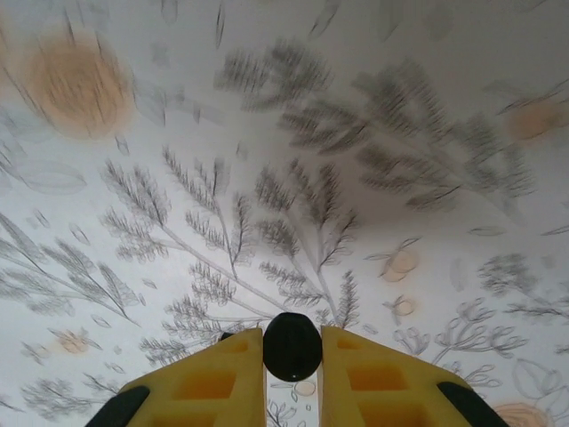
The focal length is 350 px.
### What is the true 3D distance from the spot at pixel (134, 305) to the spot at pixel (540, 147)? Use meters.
Estimated: 0.15 meters.

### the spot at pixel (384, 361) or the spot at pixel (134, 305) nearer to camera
The spot at pixel (384, 361) is closer.

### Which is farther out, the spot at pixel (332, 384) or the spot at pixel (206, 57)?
The spot at pixel (206, 57) is farther.

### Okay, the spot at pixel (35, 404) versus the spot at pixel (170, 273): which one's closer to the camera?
The spot at pixel (170, 273), I think.

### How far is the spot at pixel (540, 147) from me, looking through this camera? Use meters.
The camera is 0.11 meters from the spot at pixel (540, 147).

